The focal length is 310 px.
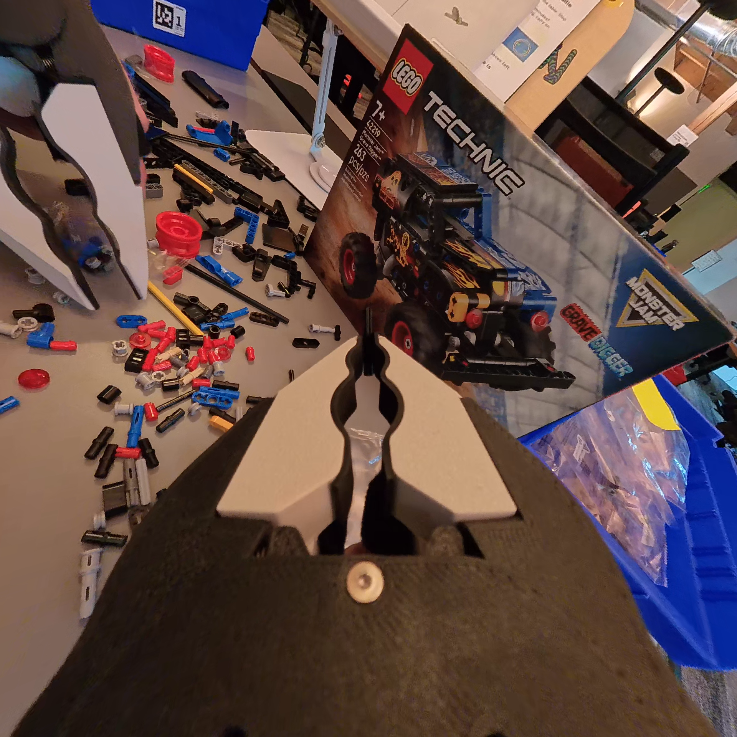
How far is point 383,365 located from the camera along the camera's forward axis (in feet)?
0.400

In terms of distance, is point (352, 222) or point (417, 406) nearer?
point (417, 406)

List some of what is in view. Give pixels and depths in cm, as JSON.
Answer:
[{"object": "thin black pin", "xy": [367, 337], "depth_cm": 13.6}, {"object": "blue bin", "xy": [698, 558], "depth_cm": 28.9}]

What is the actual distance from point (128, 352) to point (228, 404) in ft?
0.217

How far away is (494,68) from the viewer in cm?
30.9

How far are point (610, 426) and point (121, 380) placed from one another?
0.362m

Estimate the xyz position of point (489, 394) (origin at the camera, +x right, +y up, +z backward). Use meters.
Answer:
(0.091, -0.019, -0.232)

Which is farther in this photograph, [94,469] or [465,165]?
[465,165]

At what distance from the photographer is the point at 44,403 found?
0.512 feet

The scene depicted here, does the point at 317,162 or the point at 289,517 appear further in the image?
the point at 317,162

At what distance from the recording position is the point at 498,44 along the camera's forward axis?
0.309 meters

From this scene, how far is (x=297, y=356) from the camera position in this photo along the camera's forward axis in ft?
0.831

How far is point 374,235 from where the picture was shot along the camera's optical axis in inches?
10.22

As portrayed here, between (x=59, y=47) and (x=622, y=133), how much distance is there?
129.8 centimetres

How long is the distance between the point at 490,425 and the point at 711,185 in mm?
7804

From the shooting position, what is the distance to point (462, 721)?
0.037 m

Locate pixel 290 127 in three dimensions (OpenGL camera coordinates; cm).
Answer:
(-12.4, 38.2, -49.1)

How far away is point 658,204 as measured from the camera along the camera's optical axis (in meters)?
2.924
